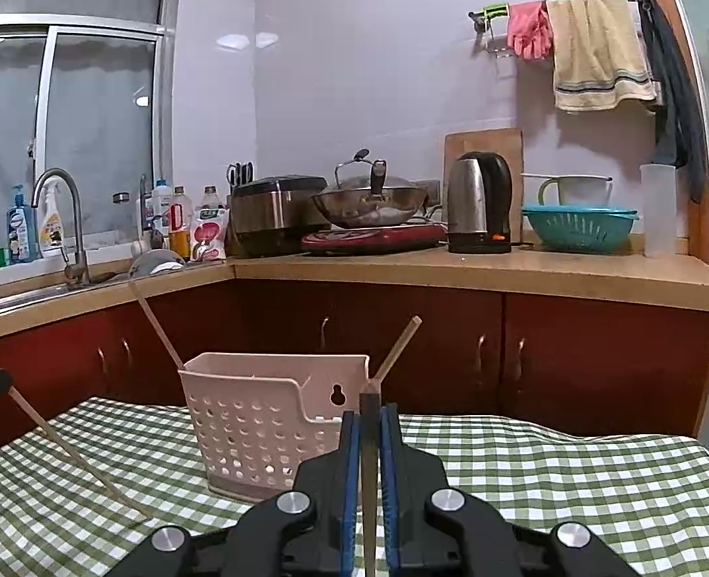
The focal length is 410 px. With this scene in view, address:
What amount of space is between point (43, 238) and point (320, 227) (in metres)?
0.999

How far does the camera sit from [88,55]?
1275 mm

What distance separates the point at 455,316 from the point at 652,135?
810 millimetres

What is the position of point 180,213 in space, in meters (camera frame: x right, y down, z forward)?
(-0.614, -0.271, 1.329)

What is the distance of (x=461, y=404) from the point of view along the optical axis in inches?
28.57

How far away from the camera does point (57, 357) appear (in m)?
0.689

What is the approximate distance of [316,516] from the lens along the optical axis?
0.236 feet

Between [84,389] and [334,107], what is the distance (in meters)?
1.308

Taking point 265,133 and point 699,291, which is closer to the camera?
point 699,291

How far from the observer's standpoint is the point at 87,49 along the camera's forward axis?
49.67 inches

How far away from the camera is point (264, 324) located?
1.044 meters

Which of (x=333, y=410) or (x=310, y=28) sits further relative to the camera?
(x=310, y=28)

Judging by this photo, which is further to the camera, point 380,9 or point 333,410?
point 380,9

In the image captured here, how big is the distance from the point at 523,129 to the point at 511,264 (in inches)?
25.68

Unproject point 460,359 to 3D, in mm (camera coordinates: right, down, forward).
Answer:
(192, 127, 712)

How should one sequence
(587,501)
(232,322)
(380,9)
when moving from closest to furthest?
(587,501) < (232,322) < (380,9)

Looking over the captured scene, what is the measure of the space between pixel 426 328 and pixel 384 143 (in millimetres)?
874

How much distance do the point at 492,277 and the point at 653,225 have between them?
46.5 cm

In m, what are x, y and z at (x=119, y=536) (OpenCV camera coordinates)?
(-0.243, 0.243, 0.302)

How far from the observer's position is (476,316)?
679 millimetres

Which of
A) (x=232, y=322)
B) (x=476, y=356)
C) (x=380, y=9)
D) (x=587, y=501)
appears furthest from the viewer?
(x=380, y=9)

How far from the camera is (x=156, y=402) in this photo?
88.8 cm

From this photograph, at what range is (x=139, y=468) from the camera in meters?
0.430
